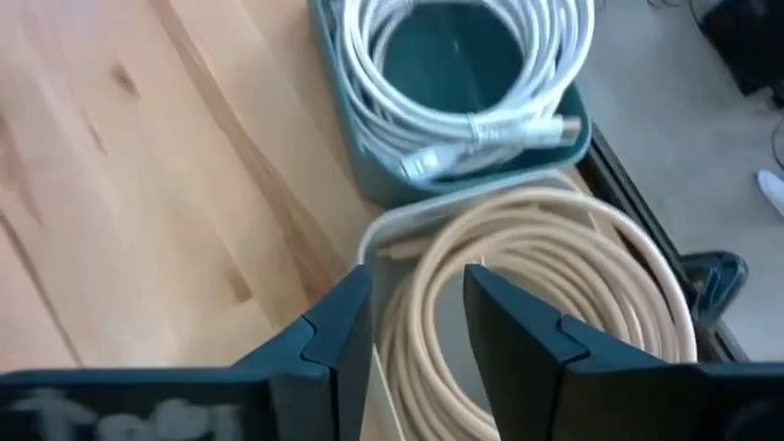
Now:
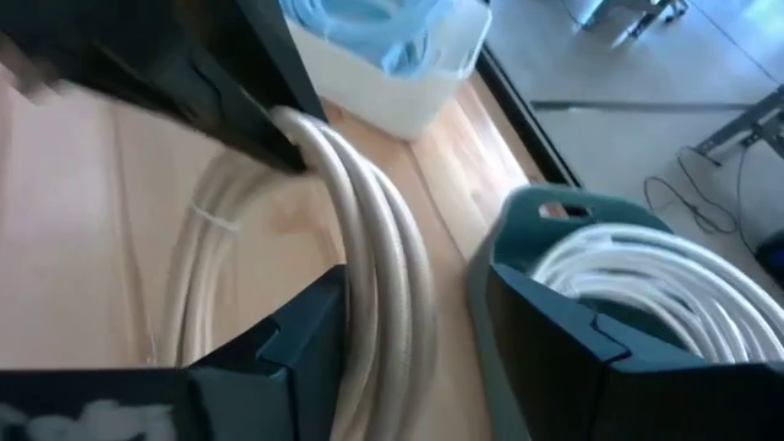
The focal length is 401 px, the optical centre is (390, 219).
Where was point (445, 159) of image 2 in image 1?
out of view
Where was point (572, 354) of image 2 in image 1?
on the gripper
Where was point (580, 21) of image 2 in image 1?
out of view
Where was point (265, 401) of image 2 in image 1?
on the gripper
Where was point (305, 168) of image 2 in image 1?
moved
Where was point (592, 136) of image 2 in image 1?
out of view
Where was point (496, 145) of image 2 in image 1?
out of view
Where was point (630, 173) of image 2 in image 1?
out of view
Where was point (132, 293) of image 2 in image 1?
out of view
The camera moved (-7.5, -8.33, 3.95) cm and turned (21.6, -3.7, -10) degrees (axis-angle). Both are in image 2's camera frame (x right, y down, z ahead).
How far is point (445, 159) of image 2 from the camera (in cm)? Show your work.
Same point in image 1: out of view, so can't triangulate
Depth ≈ 35.4 cm
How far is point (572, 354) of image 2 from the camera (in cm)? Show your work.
Same point in image 1: it moves with the camera, so can't triangulate
Depth ≈ 7.1 cm
